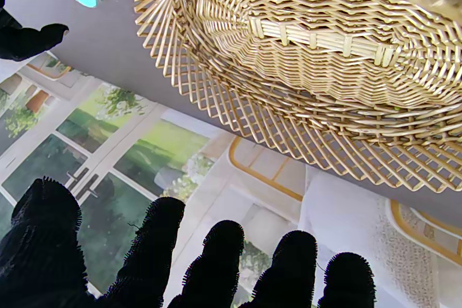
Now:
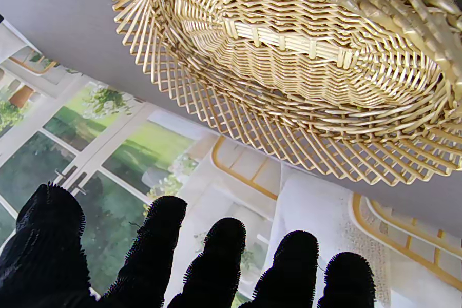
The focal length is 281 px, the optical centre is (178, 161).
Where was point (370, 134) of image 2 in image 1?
[411, 136]
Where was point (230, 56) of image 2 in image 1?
[254, 57]
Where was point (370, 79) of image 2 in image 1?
[412, 77]
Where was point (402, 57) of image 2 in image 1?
[452, 52]
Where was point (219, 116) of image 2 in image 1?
[242, 119]
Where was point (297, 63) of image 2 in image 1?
[329, 62]
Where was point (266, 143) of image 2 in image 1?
[293, 147]
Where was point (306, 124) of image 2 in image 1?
[337, 127]
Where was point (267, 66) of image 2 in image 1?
[295, 66]
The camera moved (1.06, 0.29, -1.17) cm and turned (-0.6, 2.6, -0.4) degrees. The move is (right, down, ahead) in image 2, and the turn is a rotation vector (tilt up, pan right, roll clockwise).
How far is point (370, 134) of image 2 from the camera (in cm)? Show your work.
In image 1: (411, 136)
Lens distortion: small
With the camera's turn undone = (411, 136) rotated by (0.6, -2.6, 0.4) degrees = (391, 135)
Parallax in x = 391 - 370 = 21 px
Pixels from centre = 391 - 178 = 213 px
Depth = (focal length * move right - pixels from centre * move ahead) / parallax = (281 * 1.06 - 213 * (-1.17)) / 21 = (297.86 - (-249.21)) / 21 = 547.07 / 21 = 26.1 cm
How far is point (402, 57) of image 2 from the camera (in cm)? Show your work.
In image 1: (452, 52)
Lens distortion: too large to triangulate
Depth ≈ 20.4 cm
